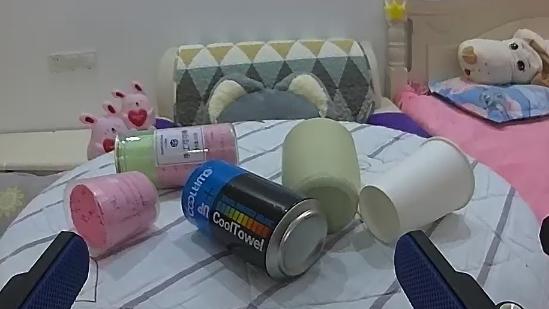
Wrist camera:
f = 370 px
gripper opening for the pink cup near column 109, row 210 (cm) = 6
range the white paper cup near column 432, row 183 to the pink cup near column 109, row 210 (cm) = 26
